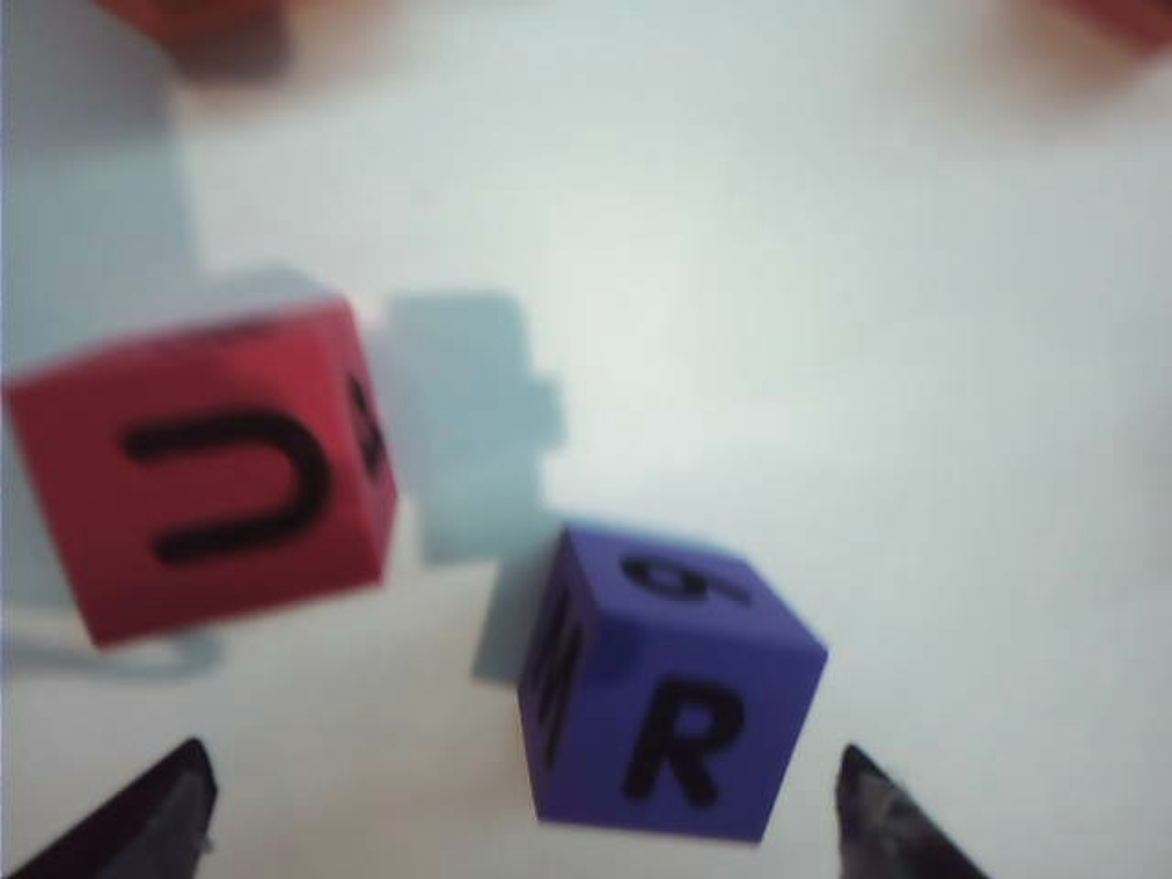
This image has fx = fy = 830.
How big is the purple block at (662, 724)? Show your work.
True size ≈ 7.0 cm
Opposite edges: (643, 828), (695, 547)
Size in the image = √((695 - 643)² + (828 - 547)²) = 286 px
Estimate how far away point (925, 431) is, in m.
0.225
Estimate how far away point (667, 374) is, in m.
0.208
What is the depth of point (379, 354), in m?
0.194
